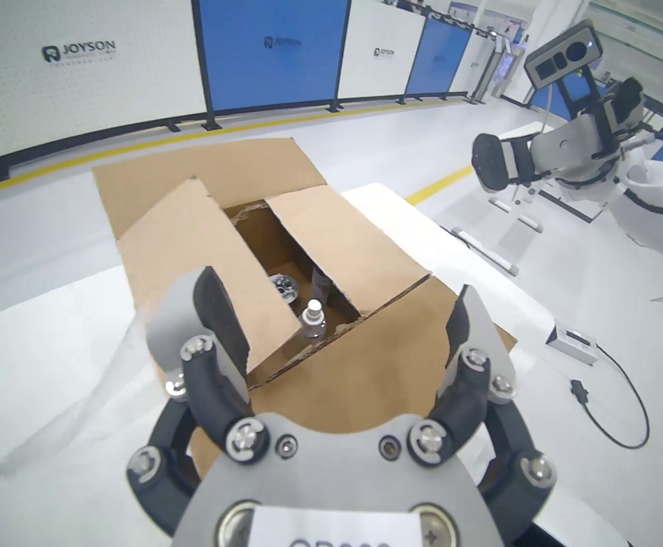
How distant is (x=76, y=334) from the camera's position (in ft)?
1.15

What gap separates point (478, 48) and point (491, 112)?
1002mm

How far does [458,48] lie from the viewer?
3274 mm

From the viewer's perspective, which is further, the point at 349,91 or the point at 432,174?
the point at 349,91

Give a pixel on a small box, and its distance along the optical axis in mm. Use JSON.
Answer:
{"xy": [575, 343], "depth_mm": 1133}

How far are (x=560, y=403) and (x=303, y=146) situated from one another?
2427mm

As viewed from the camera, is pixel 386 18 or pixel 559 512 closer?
pixel 559 512

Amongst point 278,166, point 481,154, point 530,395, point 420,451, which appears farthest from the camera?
point 530,395

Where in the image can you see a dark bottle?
[321, 282]

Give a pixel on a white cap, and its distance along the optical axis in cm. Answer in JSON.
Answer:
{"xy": [313, 318], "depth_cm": 29.1}

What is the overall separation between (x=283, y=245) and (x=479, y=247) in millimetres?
1510

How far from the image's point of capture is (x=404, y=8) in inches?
96.19

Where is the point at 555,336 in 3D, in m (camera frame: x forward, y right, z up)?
(1.159, 1.075, -0.310)

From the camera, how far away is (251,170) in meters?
0.38

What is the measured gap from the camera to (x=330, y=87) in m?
2.56

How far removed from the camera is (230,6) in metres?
1.61

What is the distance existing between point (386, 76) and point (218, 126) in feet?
7.10

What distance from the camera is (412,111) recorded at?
3312mm

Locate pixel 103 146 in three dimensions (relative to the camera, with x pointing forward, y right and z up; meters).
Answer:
(1.662, -1.681, 0.919)

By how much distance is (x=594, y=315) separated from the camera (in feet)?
4.49
